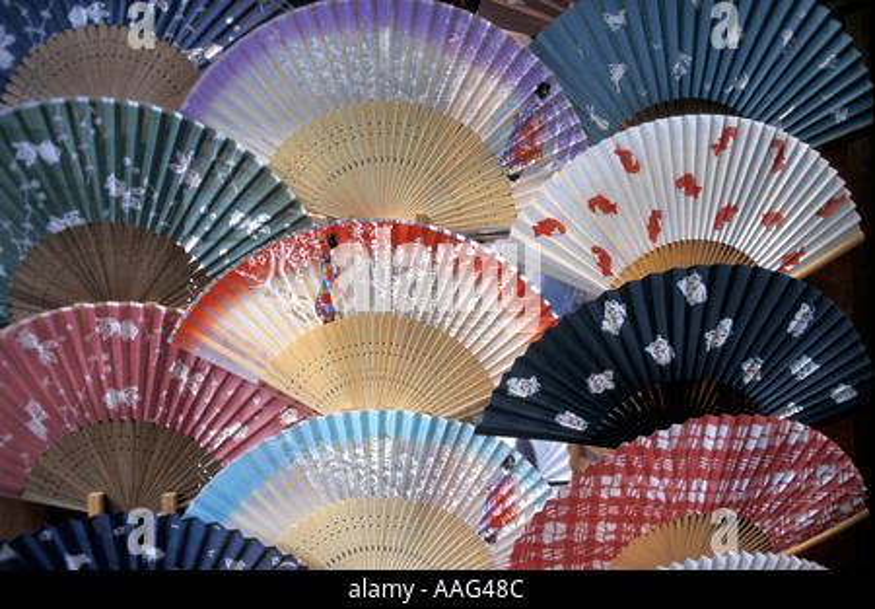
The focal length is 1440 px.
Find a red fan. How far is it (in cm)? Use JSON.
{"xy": [699, 497], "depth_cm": 137.1}
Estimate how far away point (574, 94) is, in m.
1.57
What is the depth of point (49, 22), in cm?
147.4
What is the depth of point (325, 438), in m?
1.37
